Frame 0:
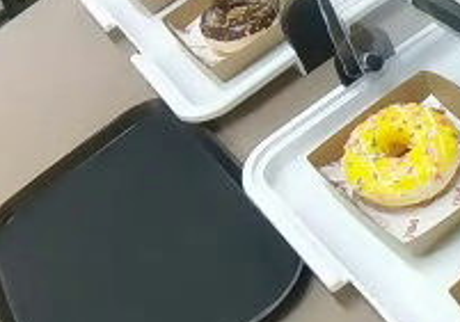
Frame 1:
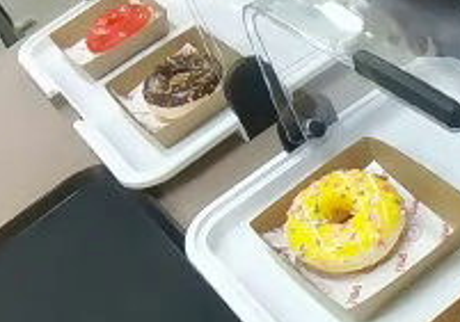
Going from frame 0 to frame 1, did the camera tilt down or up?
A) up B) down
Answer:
A
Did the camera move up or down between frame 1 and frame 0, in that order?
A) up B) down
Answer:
B
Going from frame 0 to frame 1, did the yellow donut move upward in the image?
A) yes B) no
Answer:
B
